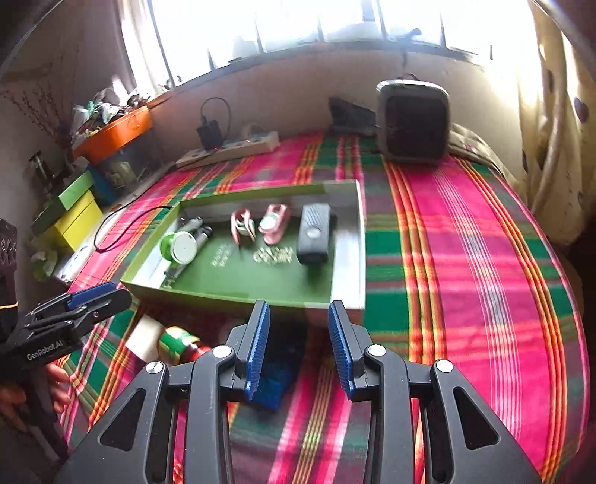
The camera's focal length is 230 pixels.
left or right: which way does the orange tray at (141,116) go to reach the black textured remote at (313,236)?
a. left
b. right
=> b.
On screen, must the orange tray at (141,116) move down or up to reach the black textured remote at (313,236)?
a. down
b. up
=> a.
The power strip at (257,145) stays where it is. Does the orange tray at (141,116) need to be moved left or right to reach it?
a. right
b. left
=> a.
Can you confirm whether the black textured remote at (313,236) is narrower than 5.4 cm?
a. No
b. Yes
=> b.
